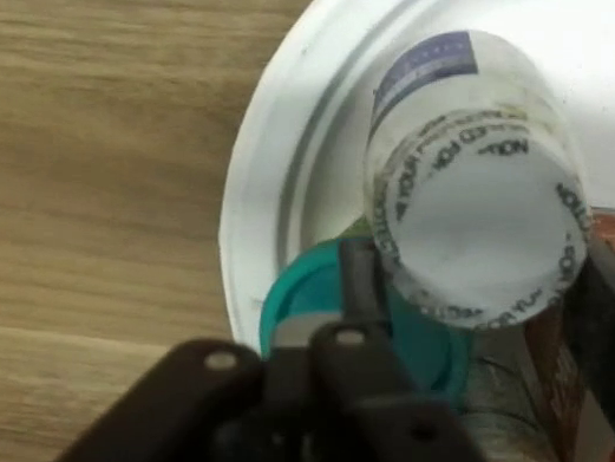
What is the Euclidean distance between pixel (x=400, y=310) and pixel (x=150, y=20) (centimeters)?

About 10.6 centimeters, straight-line.

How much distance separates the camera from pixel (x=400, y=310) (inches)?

Somewhere near 7.9 inches.

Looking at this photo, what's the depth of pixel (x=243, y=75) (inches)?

Close to 9.5 inches.

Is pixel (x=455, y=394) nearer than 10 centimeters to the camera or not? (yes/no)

No.

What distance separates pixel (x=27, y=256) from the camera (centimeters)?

26.5 centimeters or so.

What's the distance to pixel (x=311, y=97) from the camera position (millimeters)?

Estimated at 223 millimeters.

